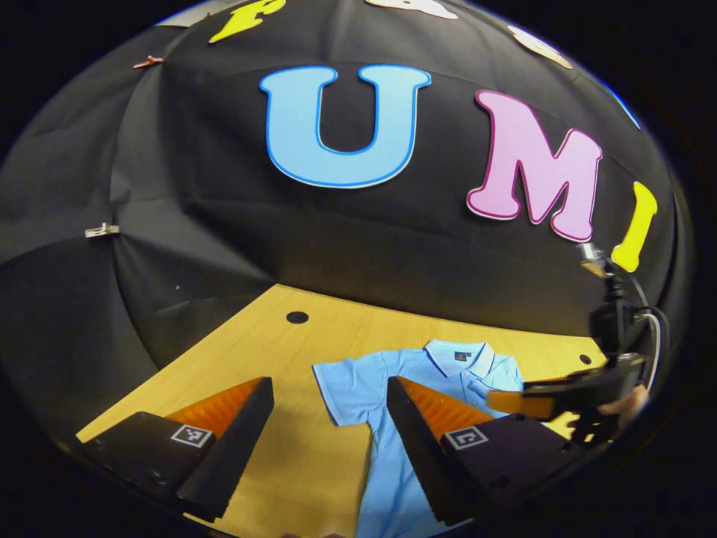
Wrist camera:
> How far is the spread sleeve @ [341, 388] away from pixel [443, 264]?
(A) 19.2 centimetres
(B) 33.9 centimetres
B
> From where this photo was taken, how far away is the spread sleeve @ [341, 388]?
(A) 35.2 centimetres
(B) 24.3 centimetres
A
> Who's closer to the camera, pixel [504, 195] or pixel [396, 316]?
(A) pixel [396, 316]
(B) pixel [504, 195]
B
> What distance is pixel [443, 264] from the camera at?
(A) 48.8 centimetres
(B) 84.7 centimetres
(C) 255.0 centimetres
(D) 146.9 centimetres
A
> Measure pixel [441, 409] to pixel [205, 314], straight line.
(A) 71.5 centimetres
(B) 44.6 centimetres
A
